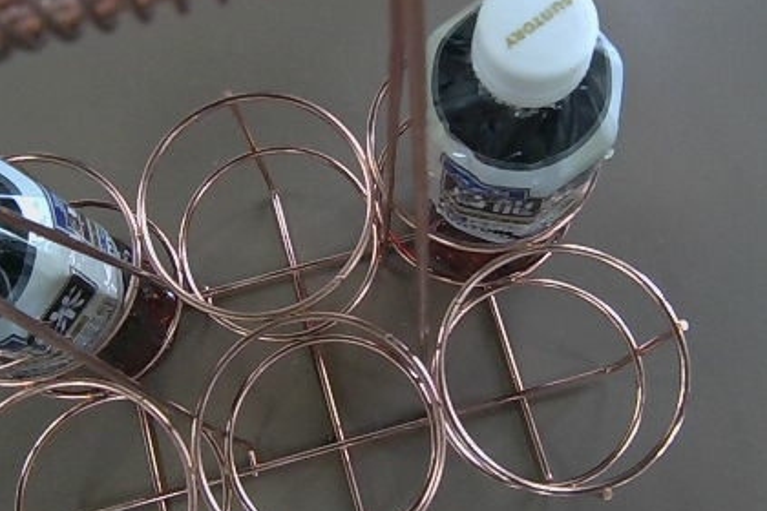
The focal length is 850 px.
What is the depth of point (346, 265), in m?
0.404
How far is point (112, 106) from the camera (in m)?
0.434
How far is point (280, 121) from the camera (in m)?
0.430
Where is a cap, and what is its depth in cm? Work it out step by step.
Pixel: (537, 26)
Opposite edges: (477, 21), (591, 55)
Size in the image = sqrt((591 - 477)**2 + (55 - 21)**2) = 119 px
True size ~ 3.0 cm
Distance from the camera = focal length * true size / size in the image = 850 * 3.0 / 119 = 21.4 cm
